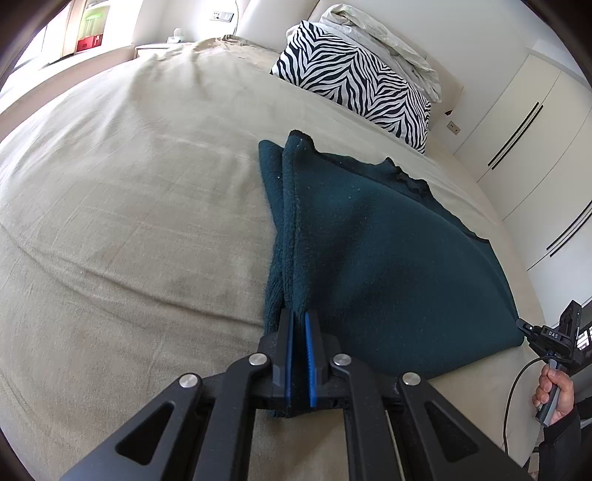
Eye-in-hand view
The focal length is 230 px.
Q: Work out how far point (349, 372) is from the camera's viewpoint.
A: Close to 72mm.
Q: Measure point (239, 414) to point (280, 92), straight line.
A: Looks like 529mm.
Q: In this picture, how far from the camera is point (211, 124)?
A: Point (211, 124) sits about 222mm away.
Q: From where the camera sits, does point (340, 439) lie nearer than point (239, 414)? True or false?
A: false
